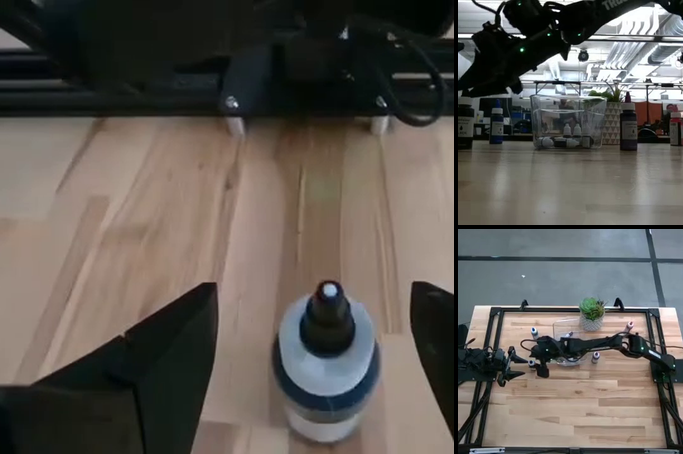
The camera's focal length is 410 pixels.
How much should the hand move up or down, in its own frame, to line up with the food coloring bottle at (326, 366) in m?
down by 0.018
How much do the fingers need to go left or right to get in line with the food coloring bottle at (326, 366) in m?
right by 0.002
